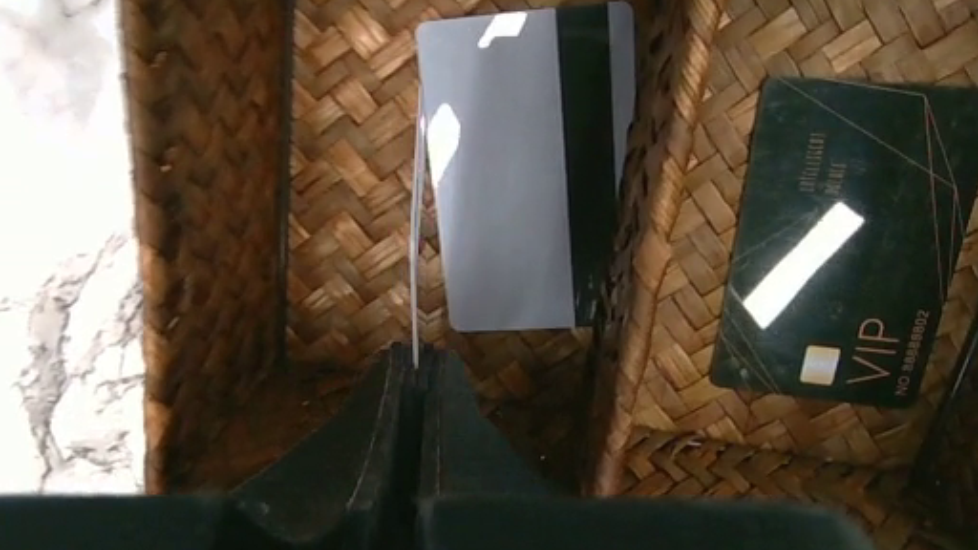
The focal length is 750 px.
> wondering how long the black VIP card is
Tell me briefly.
8.4 centimetres, roughly.
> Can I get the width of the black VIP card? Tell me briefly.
roughly 5.5 centimetres
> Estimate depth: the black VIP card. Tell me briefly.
That's 18.6 centimetres.
